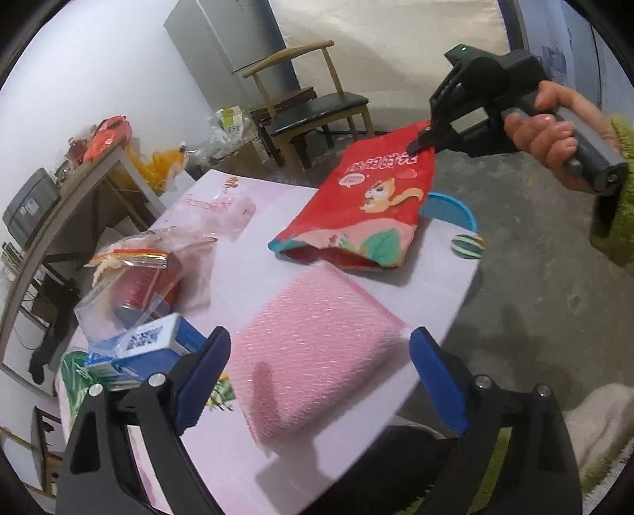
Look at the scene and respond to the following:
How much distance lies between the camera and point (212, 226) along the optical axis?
1.057 feet

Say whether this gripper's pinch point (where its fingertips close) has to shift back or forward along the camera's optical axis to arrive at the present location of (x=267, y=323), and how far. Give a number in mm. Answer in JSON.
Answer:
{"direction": "forward", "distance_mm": 22}

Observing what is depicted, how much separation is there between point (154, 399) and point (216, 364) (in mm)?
36

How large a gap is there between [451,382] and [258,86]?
123.0 cm

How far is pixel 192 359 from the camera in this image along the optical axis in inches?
3.14

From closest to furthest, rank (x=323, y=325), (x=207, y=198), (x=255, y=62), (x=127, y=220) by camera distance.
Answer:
1. (x=323, y=325)
2. (x=207, y=198)
3. (x=127, y=220)
4. (x=255, y=62)

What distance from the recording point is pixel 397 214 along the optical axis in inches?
7.46

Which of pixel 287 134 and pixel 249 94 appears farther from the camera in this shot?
pixel 249 94

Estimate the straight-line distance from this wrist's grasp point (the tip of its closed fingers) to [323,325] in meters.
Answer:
0.010

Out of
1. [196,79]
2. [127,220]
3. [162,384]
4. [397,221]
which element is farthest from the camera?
[196,79]

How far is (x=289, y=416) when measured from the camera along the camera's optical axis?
0.366 feet

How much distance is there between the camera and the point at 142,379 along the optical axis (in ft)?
0.583

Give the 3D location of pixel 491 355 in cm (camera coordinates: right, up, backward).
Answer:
(43.2, -21.9, -46.1)

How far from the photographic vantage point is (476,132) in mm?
185

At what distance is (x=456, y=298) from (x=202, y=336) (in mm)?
195

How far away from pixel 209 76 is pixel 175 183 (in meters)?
0.907

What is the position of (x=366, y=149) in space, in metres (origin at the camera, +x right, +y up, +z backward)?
(0.061, 0.144, -0.269)

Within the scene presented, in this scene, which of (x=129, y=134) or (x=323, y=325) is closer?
(x=323, y=325)

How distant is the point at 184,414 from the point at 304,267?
0.533 feet

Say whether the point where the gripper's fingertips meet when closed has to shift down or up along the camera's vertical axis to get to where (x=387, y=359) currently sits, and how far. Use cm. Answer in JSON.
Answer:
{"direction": "down", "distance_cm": 2.1}

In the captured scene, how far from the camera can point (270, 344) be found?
142 millimetres

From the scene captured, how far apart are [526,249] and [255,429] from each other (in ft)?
2.844

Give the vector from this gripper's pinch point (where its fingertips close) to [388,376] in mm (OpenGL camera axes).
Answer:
(43, -30, 1)

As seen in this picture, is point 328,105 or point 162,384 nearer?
point 162,384

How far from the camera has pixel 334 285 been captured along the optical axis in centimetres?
15.8

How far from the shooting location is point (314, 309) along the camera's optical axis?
148 mm

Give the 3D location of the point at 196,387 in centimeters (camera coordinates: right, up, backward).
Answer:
(-4.3, -4.3, -7.3)
